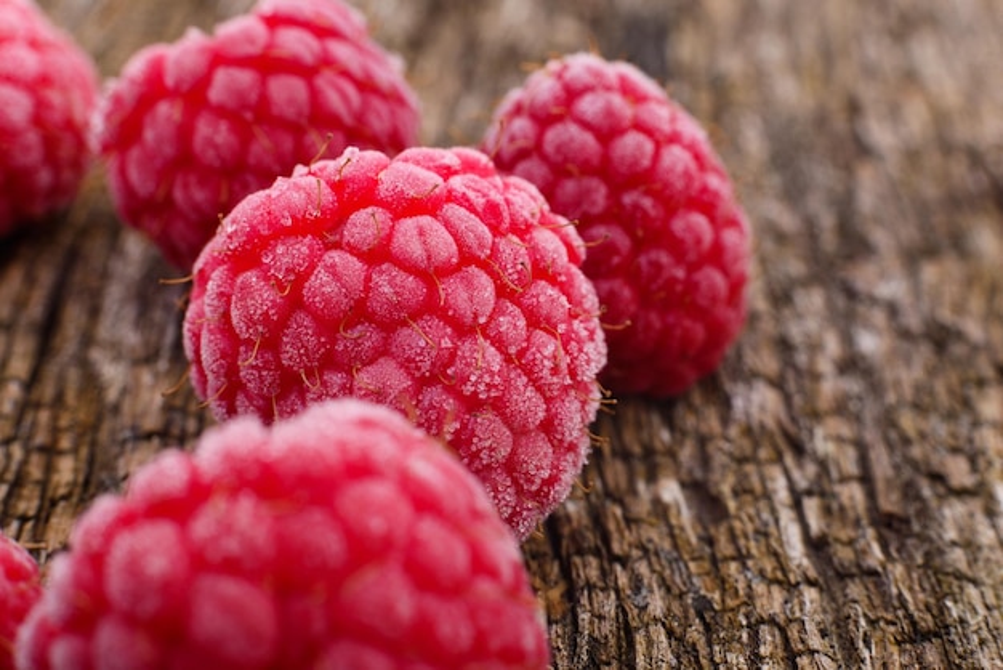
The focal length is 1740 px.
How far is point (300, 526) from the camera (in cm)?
6.9
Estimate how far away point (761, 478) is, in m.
0.102
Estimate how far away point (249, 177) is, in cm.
10.0
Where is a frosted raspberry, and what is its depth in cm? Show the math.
Position in the image: (409, 311)
Edges: (210, 241), (595, 379)
Span in the image = √((595 − 210)² + (379 − 241)²) = 409 px
Actual span ≈ 2.0 cm
Distance = focal length × actual span / span in the image = 1740 × 2.0 / 409 = 8.5 cm
